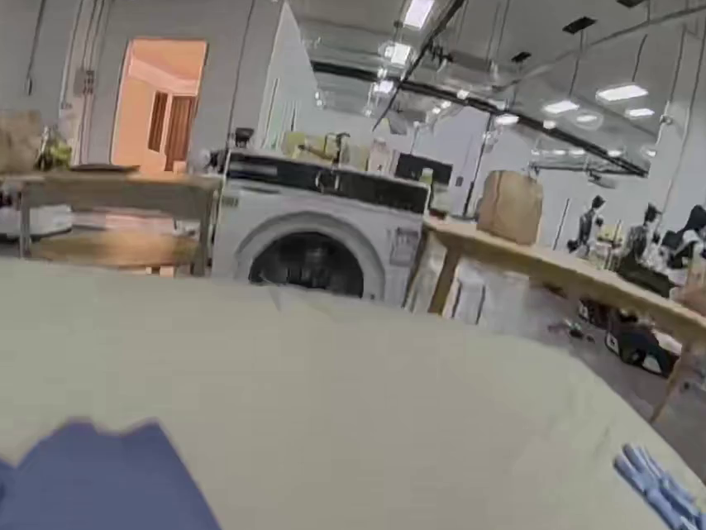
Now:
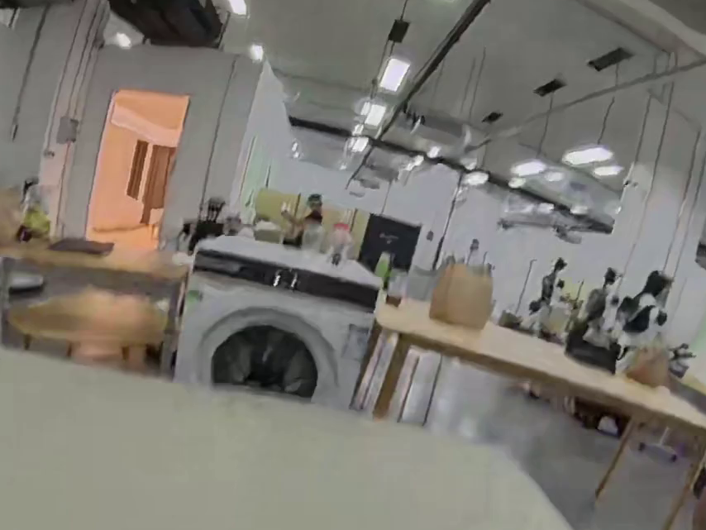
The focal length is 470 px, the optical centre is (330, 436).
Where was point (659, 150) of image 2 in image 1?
[695, 87]
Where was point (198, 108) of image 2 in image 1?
[217, 54]
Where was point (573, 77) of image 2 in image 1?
[603, 14]
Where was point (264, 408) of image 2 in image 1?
[311, 299]
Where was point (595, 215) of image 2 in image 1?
[629, 157]
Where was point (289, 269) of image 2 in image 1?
[331, 171]
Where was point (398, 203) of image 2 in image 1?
[427, 146]
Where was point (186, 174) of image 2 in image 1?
[208, 119]
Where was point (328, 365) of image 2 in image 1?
[375, 271]
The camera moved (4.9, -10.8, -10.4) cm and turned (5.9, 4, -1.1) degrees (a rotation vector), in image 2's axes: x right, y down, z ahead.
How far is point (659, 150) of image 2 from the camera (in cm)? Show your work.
In image 1: (695, 87)
Lens distortion: too large to triangulate
Depth ≈ 444.1 cm
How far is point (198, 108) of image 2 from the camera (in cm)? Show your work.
In image 1: (217, 54)
Lens distortion: too large to triangulate
Depth ≈ 490.6 cm
